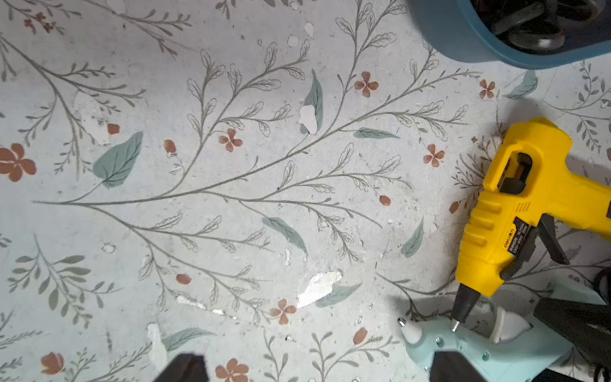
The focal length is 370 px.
The yellow glue gun @ (537, 190) appears at a camera distance of 216 millimetres.
Measured point to point, the tabletop @ (168, 190) and the yellow glue gun @ (537, 190) are 217 millimetres apart.
In camera coordinates, the spot at pixel (189, 131) has a depth of 206 millimetres.
From the lens, the tabletop @ (168, 190) is about 210 millimetres away.
